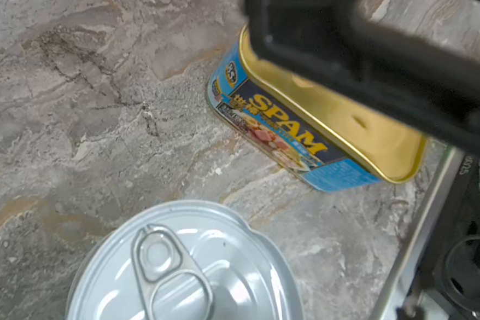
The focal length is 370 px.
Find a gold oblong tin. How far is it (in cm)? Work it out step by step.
Pixel: (380, 141)
Edge pixels: (240, 58), (419, 167)
Span in pixels = √((419 - 240)² + (167 - 58)²) = 210 px
True span ≈ 9.7 cm
Distance = focal length · true span / span in pixels = 370 · 9.7 / 210 = 17.1 cm
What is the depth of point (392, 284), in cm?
20.8
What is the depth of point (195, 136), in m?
0.195
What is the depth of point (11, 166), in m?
0.165
